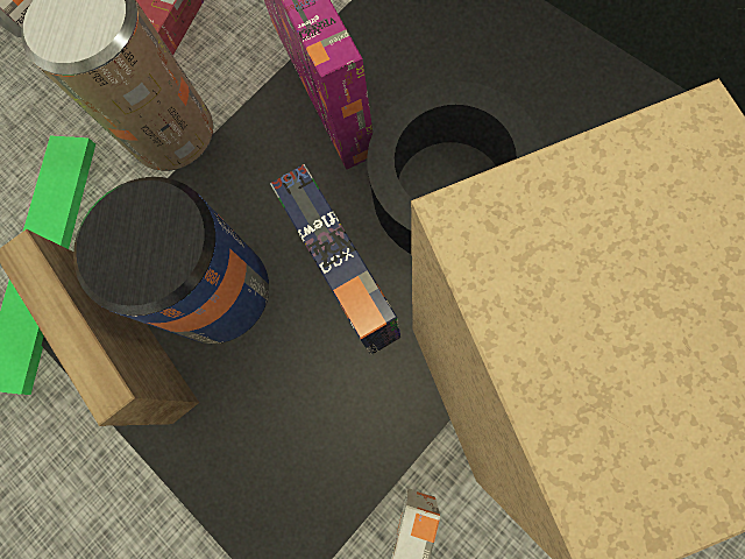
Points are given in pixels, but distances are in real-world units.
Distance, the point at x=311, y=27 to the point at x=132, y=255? 0.155 meters
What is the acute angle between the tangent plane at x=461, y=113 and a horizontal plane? 90 deg
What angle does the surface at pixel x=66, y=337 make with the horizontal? 0 deg
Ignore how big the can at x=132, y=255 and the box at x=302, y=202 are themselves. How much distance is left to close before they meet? 0.033 meters
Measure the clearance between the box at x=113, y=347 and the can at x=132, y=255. 0.016 meters
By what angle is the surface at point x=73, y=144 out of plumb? 90 deg
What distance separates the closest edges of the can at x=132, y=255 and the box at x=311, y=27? 0.089 meters
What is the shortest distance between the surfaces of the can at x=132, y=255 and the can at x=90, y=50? 0.063 meters
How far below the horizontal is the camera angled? 75 deg
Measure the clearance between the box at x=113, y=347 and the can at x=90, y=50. 0.080 meters
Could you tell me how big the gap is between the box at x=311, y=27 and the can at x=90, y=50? 0.074 meters
